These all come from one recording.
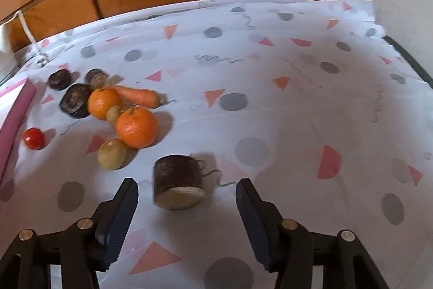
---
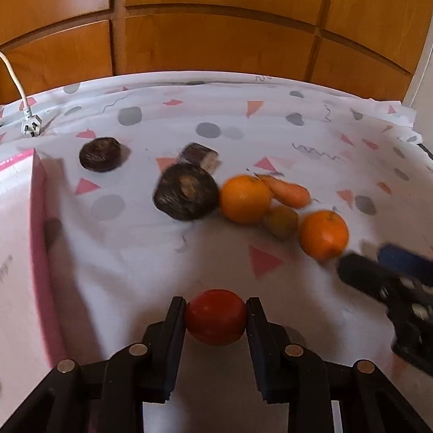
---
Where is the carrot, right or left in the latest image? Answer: right
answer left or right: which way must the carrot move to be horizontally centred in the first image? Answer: right
